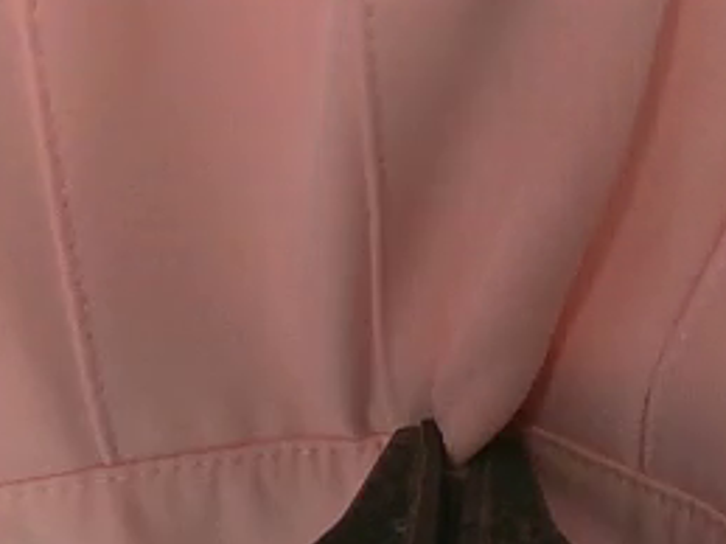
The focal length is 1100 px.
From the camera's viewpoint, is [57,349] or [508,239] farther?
[57,349]

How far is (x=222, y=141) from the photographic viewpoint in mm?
152

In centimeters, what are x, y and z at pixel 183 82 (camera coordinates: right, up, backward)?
(-2.3, 2.5, -15.1)

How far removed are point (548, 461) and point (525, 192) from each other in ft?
0.121

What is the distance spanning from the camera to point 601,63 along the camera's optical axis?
0.129 meters

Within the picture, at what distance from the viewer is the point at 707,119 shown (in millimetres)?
130

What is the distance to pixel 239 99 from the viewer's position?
0.149 m

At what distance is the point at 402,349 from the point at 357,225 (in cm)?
1.7

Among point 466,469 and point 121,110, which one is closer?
point 466,469

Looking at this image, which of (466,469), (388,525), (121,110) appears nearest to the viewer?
(388,525)

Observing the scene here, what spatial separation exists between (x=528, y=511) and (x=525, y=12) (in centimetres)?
5.9

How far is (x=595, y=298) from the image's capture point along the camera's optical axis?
0.138m

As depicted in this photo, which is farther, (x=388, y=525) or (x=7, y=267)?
(x=7, y=267)

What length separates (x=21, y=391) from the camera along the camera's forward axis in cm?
17.2

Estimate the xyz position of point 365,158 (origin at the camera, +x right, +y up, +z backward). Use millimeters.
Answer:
(1, 14, -141)

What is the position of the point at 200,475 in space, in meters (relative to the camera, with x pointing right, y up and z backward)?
(-0.024, -0.030, -0.166)

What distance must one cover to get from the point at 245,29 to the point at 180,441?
61mm

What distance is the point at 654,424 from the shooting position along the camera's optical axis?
138mm

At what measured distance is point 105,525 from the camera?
0.570 ft

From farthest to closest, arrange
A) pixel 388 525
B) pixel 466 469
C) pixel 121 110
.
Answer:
pixel 121 110, pixel 466 469, pixel 388 525

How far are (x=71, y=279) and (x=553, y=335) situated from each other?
0.069 m

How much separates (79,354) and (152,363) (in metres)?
0.011

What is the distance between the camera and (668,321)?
0.134 m
